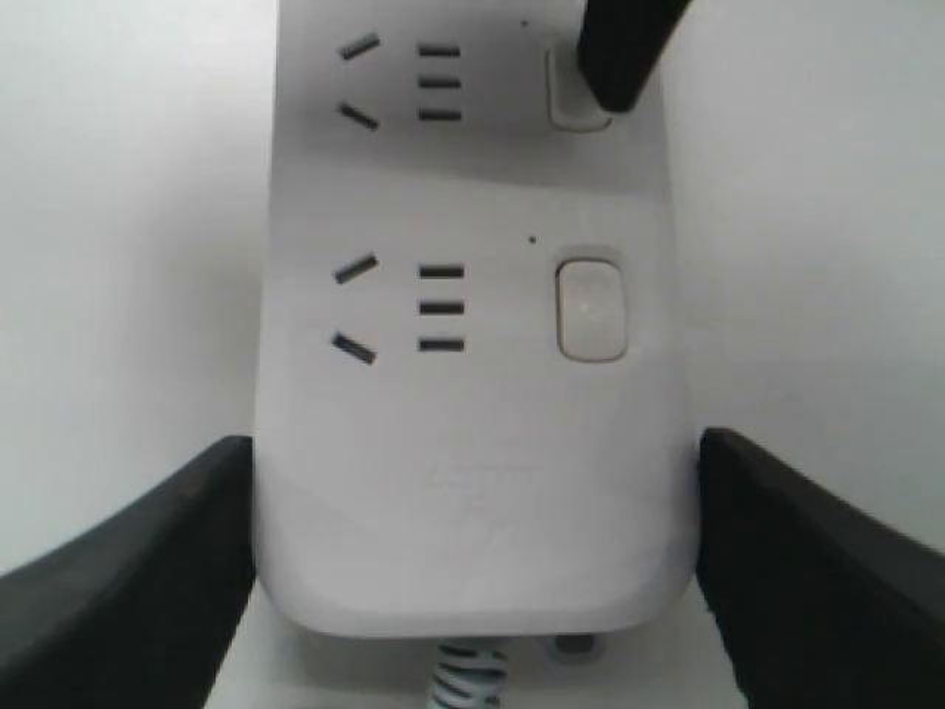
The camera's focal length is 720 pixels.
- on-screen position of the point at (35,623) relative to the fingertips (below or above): below
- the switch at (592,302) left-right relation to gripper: right
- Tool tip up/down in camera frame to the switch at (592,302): up
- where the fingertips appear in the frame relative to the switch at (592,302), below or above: below
